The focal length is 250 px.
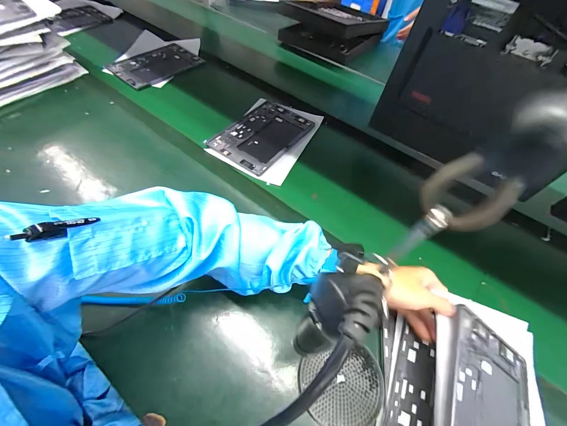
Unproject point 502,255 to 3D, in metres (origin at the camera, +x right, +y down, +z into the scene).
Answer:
(0.465, 0.088, 0.528)

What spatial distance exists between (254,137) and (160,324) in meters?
0.463

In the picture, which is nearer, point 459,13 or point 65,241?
point 65,241

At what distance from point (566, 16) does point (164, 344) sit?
2.412 ft

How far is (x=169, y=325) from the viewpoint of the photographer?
14.93 inches

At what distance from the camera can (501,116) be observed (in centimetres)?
43.9

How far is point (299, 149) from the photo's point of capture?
625 mm

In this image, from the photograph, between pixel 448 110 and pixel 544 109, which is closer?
pixel 544 109

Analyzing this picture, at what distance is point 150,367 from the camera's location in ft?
1.170

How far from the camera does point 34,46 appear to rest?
61.8 centimetres

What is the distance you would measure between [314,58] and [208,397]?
3.544 ft

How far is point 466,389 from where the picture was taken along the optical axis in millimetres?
283

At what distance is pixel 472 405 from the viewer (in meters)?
0.281

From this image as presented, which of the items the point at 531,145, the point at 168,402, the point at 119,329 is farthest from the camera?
the point at 531,145

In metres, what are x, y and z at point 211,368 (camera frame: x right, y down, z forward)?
(-0.104, 0.224, 0.358)

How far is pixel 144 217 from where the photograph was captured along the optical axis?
270mm

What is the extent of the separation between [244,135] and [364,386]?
1.887ft

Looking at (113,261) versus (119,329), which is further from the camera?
(119,329)

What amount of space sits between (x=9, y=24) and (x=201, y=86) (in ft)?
1.452

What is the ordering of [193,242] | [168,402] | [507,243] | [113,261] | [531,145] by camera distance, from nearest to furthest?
[113,261]
[193,242]
[168,402]
[531,145]
[507,243]

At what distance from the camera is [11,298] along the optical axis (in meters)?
0.178

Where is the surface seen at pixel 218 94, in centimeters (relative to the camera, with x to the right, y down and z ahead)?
(-21.4, -39.0, 80.9)

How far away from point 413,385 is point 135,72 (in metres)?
1.031
